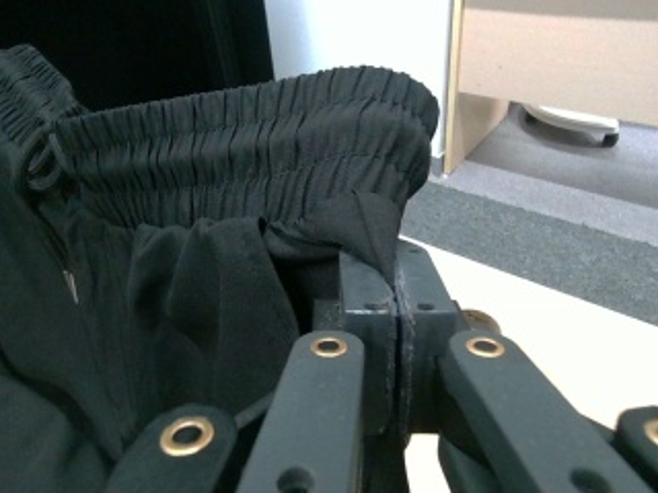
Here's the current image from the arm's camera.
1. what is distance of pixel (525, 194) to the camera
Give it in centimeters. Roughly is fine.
149
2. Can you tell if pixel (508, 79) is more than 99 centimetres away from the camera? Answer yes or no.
Yes
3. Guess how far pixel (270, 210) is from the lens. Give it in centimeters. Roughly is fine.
14
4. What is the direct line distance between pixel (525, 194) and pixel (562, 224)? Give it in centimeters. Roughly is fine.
19
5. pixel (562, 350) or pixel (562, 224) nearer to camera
pixel (562, 350)
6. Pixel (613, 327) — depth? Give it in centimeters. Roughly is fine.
38
